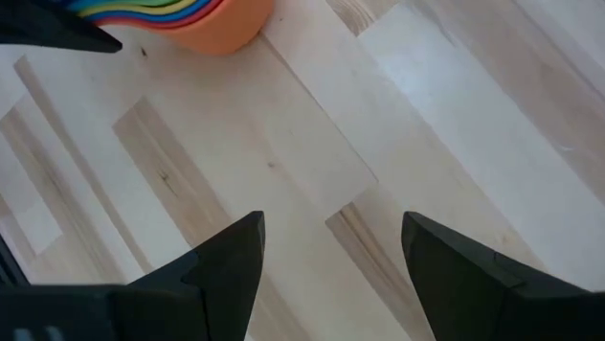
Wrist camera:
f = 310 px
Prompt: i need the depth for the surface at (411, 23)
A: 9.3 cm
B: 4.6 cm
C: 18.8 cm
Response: C

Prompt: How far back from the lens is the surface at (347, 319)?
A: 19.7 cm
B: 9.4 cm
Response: A

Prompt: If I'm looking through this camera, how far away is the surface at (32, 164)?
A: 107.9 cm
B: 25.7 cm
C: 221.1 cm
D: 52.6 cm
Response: B

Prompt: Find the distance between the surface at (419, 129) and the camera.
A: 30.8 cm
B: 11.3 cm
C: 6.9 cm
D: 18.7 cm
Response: D

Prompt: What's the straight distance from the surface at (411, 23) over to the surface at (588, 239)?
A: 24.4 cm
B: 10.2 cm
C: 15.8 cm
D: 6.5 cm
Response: C

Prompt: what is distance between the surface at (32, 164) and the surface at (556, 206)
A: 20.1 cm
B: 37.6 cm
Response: B

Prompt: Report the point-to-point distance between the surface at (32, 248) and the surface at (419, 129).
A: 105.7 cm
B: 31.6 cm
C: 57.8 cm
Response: B

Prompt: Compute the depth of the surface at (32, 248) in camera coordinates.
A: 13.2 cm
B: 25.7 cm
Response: B

